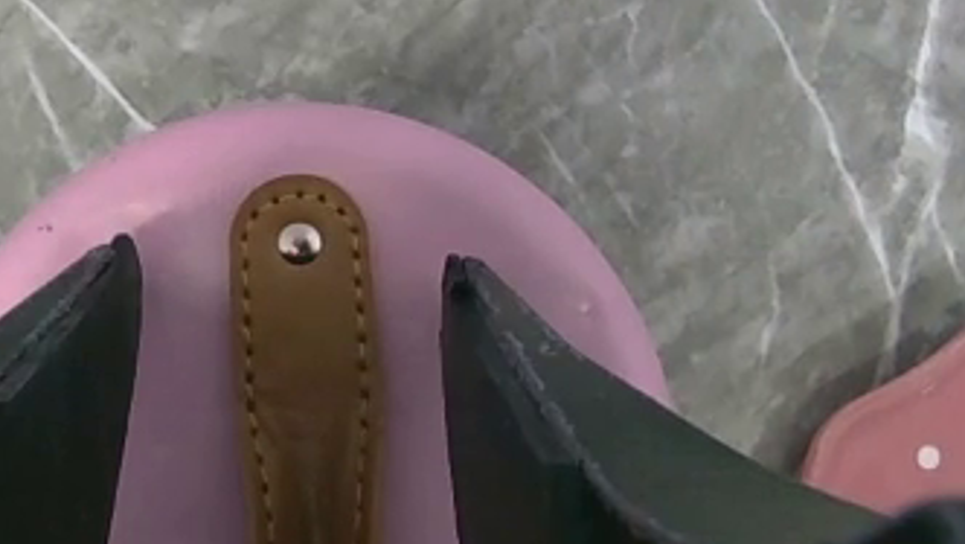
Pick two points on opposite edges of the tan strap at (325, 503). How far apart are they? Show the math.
Physical size ≈ 1.6 cm
Edges: (249, 502), (377, 504)
Size in pixels = √((377 − 249)² + (504 − 502)²) = 128 px
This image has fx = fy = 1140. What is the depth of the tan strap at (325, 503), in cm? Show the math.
Distance = focal length × physical size / size in pixels = 1140 × 1.6 / 128 = 14.2 cm
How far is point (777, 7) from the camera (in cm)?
32.8
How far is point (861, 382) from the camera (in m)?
0.317
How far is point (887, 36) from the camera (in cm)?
32.8
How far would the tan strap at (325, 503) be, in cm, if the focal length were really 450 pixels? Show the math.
Distance = focal length × physical size / size in pixels = 450 × 1.6 / 128 = 5.6 cm
